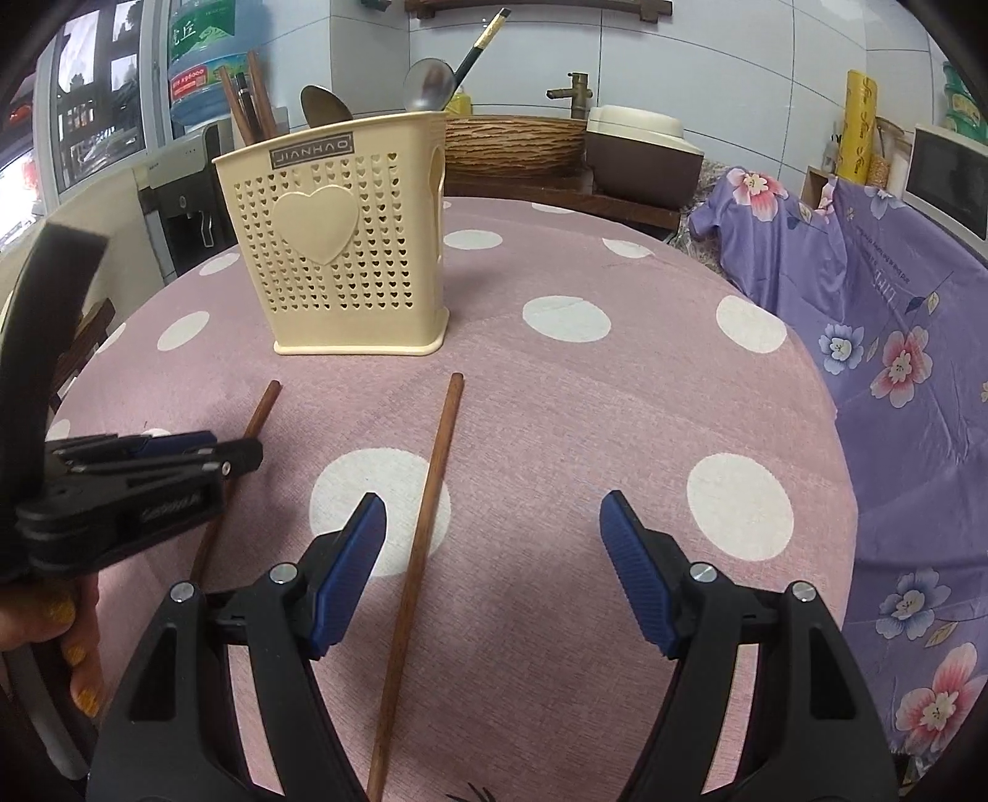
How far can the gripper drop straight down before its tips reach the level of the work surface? about 3.8 centimeters
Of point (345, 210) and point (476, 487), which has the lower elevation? point (476, 487)
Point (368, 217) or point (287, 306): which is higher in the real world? point (368, 217)
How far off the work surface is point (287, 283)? about 5.8 centimeters
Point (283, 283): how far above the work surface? about 5.8 centimeters
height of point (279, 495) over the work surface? about 0.0 centimeters
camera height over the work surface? about 15.4 centimeters
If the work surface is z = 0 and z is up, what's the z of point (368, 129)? about 14.9 centimeters
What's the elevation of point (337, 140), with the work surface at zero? about 14.6 centimeters
